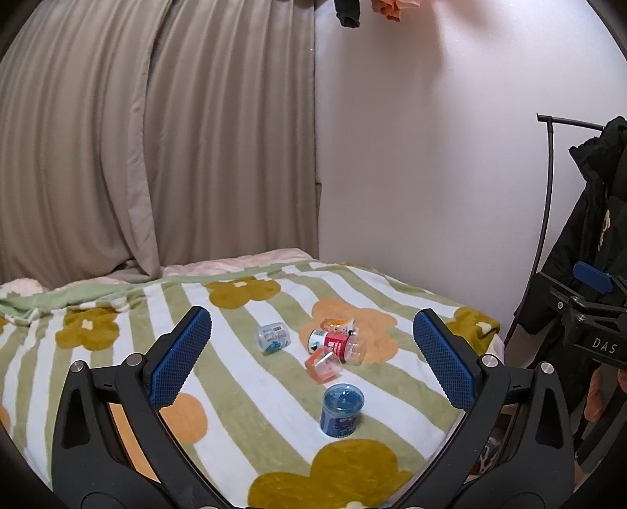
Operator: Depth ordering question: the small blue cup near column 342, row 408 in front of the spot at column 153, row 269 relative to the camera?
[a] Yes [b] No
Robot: [a] Yes
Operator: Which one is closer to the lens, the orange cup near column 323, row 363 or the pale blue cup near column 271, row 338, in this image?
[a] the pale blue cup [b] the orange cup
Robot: [b] the orange cup
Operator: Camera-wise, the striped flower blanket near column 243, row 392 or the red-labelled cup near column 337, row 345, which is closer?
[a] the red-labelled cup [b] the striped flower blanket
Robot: [b] the striped flower blanket
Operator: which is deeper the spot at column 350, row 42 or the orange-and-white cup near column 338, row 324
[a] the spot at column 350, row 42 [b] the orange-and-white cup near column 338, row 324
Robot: [a] the spot at column 350, row 42
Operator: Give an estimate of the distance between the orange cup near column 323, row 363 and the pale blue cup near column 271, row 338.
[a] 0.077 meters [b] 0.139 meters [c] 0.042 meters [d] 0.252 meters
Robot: [b] 0.139 meters
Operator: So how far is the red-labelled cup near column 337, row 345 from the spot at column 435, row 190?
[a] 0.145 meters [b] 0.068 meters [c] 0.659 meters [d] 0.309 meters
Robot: [c] 0.659 meters
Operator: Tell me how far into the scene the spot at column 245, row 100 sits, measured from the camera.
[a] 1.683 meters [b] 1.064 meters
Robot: [b] 1.064 meters
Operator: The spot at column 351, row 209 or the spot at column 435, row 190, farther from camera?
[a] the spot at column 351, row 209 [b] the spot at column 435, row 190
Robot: [a] the spot at column 351, row 209
